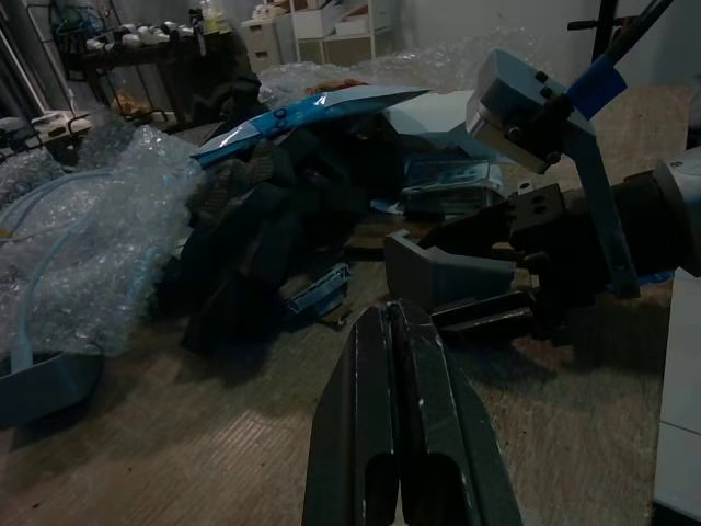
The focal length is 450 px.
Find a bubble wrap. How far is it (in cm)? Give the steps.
Pixel: (121, 221)
Edges: (33, 351), (154, 129)
Size in the image = √((154 - 33)² + (351 - 129)²) = 253 px
True size ≈ 14.3 cm
Depth = focal length · true size / size in the image = 450 · 14.3 / 253 = 25.4 cm
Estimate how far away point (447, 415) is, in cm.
6.9
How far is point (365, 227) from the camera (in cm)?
34.3
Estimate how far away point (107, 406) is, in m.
0.23
